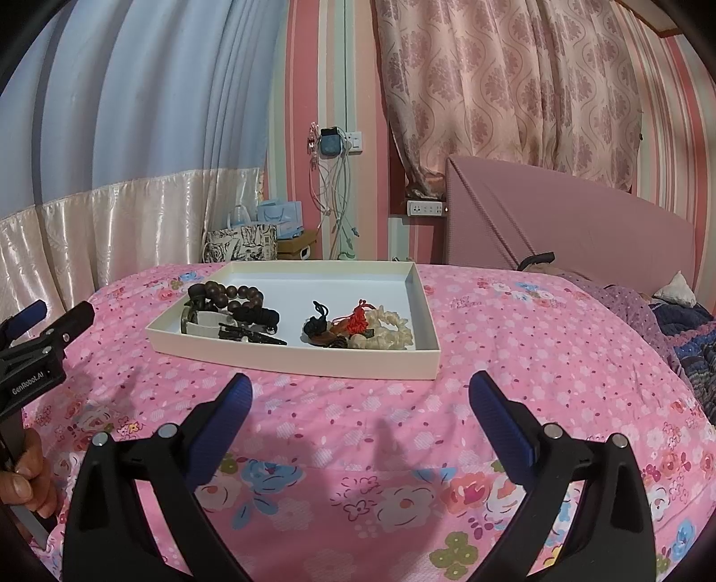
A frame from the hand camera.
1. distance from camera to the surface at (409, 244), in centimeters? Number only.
116.5
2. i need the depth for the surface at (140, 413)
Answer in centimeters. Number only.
17.6
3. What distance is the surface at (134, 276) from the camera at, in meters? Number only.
0.500
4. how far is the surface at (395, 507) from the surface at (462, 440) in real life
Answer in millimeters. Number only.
73
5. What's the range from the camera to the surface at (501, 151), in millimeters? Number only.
931
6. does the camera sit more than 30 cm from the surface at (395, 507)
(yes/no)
no
